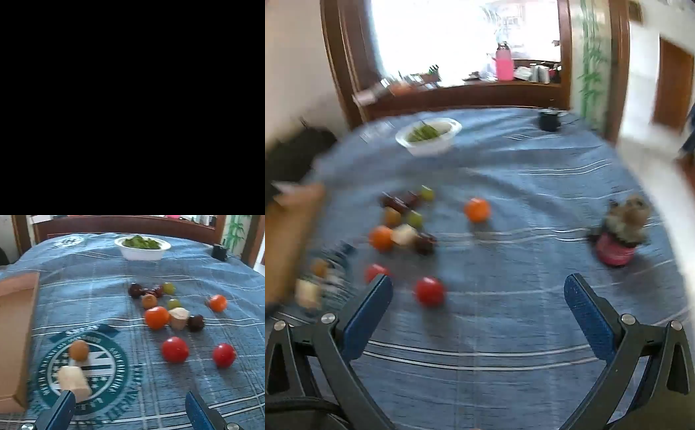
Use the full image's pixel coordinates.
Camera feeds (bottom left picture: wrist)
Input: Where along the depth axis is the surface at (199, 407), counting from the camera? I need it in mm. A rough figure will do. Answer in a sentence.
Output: I'd say 84 millimeters.
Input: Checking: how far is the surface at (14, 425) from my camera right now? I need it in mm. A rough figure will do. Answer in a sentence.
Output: The depth is 130 millimeters.
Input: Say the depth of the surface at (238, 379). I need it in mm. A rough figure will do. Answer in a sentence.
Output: Its depth is about 191 millimeters.
